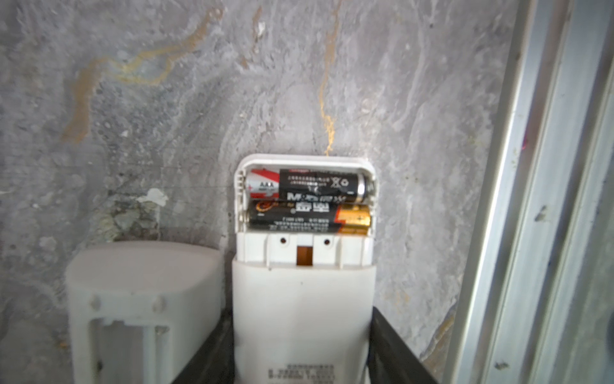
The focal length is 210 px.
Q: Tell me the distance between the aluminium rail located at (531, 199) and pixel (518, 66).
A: approximately 5.8 centimeters
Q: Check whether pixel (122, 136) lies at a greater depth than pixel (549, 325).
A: no
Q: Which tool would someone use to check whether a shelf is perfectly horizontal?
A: A spirit level
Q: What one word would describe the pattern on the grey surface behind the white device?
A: Marbled
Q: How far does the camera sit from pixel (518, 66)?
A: approximately 9.5 centimeters
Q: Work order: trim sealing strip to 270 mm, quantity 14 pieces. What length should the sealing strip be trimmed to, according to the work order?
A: The sealing strip should be trimmed to 270 mm.
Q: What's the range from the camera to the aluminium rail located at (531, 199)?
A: approximately 10.5 centimeters
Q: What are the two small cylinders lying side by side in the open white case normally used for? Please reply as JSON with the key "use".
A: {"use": "supplying power to small electronic devices"}
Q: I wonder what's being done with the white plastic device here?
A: Fitting or changing its batteries
